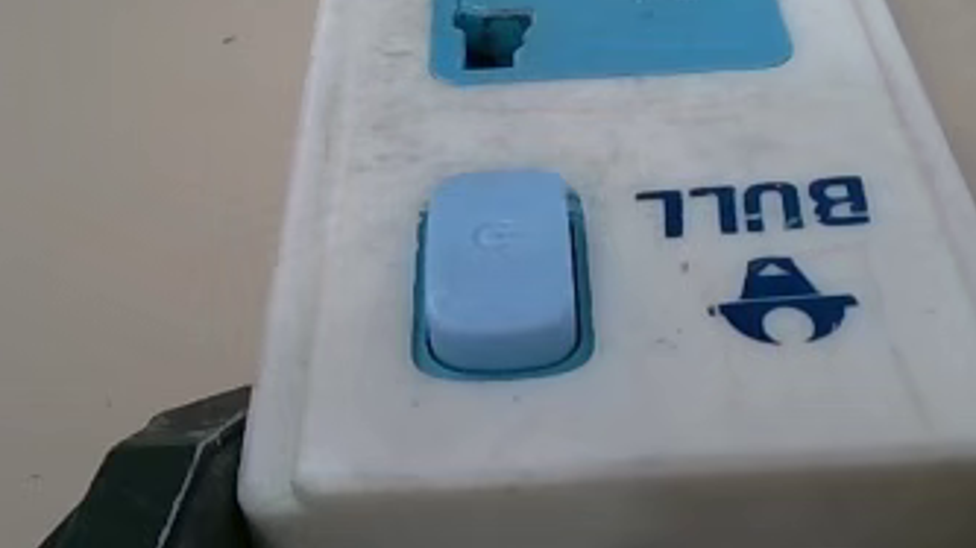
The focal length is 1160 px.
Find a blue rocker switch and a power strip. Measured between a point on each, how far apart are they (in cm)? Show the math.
Blue rocker switch: pixel (496, 227), depth ≈ 8.3 cm
Power strip: pixel (649, 364), depth ≈ 7.8 cm
Offset across the image ≈ 1.4 cm
Depth offset = 8.3 - 7.8 = 0.5 cm
Total distance = sqrt(offset across the image^2 + depth offset^2) = sqrt(1.4^2 + 0.5^2) = 1.5 cm
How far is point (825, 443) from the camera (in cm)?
7.3
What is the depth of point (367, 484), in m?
0.073
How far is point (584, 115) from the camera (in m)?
0.096
